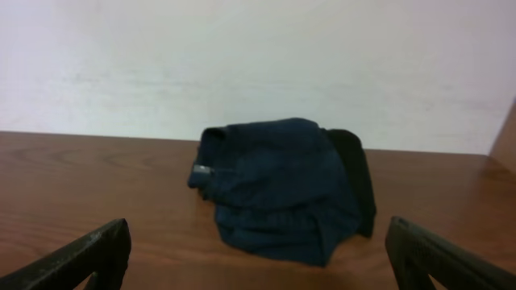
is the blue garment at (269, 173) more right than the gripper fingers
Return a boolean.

True

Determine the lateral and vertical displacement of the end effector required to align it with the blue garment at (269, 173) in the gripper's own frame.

2.1 centimeters right, 14.9 centimeters down.

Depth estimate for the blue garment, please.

Approximately 42.5 centimeters.

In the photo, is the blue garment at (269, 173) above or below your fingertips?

Above.

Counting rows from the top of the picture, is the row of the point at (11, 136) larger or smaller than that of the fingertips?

Smaller.

